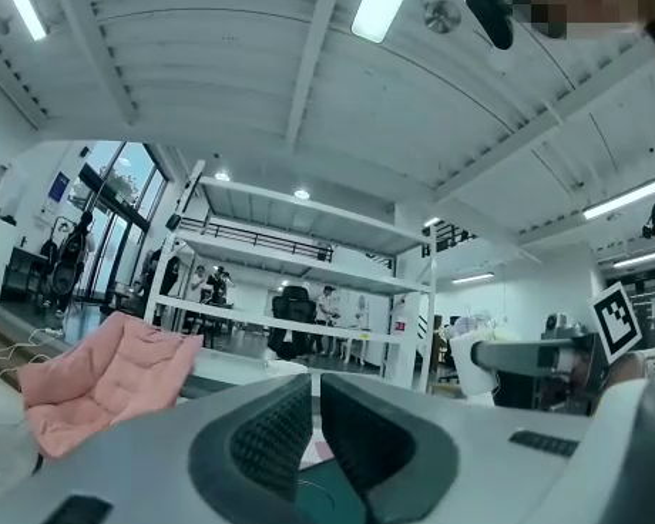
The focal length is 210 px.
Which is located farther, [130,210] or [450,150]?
[130,210]

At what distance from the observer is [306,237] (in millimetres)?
2116

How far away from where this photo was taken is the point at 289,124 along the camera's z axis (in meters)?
1.789

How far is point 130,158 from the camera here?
3913 mm

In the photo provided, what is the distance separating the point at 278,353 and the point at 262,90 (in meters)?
2.740

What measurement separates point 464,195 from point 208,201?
10.006 feet

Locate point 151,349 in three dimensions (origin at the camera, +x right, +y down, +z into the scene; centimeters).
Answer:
(-94.3, 46.9, 89.5)

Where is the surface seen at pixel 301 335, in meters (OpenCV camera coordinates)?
(-0.305, 0.863, 2.423)

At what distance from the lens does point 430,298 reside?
168.5 cm

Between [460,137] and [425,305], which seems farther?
[425,305]

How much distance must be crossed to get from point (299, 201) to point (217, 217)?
94.4cm

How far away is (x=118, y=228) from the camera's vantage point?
4077mm

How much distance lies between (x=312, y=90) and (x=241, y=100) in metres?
0.709

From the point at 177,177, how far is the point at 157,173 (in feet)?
2.180

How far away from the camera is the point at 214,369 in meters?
1.188

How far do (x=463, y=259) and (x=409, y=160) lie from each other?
362.9 cm

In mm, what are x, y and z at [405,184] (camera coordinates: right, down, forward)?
(977, -976, 2566)

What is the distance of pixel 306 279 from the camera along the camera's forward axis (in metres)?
1.994

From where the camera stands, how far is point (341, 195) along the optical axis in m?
5.788

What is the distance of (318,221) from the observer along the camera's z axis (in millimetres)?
1790

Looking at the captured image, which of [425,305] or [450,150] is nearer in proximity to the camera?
[450,150]

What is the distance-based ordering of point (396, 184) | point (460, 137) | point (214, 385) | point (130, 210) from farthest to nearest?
point (130, 210) → point (396, 184) → point (460, 137) → point (214, 385)

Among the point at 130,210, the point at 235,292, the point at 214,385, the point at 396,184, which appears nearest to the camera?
the point at 214,385
